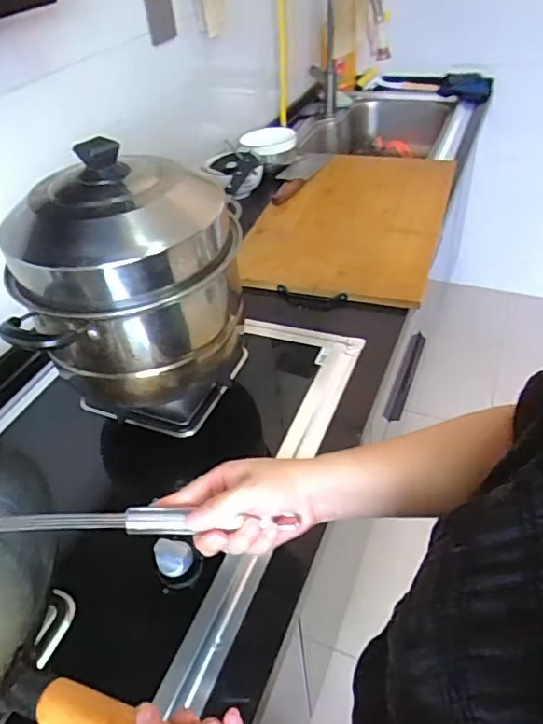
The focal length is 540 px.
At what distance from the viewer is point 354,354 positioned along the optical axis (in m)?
0.85

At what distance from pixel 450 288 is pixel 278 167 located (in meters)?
1.08

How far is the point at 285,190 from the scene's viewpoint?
3.944 feet

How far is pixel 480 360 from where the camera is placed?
7.181ft

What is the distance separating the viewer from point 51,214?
0.56 meters

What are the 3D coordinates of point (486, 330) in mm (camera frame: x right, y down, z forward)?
(874, -127, 2182)

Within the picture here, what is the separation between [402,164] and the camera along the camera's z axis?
1.27 m

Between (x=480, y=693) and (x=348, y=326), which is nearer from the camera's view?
(x=480, y=693)

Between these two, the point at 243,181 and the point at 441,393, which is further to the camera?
the point at 441,393

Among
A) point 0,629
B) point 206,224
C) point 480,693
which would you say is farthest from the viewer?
point 206,224

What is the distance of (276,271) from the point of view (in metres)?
1.01

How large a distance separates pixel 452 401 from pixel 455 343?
0.768ft

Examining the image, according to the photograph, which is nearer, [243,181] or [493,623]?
[493,623]

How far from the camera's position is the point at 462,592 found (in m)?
0.25

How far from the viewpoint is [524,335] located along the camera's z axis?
86.85 inches

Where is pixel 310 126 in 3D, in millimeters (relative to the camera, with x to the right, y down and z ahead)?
(119, -723, 1649)

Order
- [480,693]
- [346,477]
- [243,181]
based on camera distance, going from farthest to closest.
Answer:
[243,181] → [346,477] → [480,693]

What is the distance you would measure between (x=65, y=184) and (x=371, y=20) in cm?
153.4

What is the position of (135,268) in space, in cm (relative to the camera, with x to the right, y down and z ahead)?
(-13.8, -9.5, 54.5)

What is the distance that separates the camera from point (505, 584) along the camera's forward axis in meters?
0.24

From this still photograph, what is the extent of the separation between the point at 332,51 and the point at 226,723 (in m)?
2.06

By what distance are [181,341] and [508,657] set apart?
19.16 inches

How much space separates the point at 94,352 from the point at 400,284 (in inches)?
22.18
